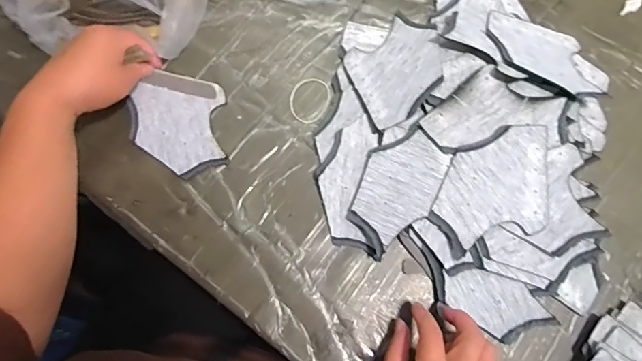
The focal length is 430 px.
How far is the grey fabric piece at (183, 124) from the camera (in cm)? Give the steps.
Edges: (179, 74), (179, 176)
Actual size ≈ 11.1 cm
Apparent size = 176 − 74 = 102 px
Distance = focal length × actual size / apparent size = 430 × 11.1 / 102 = 46.8 cm
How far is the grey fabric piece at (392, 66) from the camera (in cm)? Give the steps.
Edges: (354, 87), (435, 31)
Actual size ≈ 11.0 cm
Apparent size = √((435 − 354)² + (87 − 31)²) = 98 px
Distance = focal length × actual size / apparent size = 430 × 11.0 / 98 = 48.3 cm
